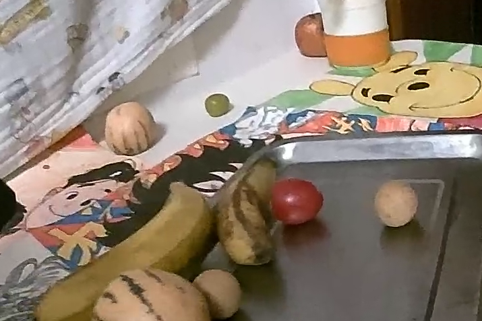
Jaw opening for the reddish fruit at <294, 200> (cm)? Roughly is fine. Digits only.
3
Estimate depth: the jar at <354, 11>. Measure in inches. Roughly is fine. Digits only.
21
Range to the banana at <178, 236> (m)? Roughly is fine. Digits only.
0.26
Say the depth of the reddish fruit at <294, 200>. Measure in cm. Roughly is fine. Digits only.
31
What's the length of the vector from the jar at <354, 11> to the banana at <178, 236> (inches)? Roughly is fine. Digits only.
15
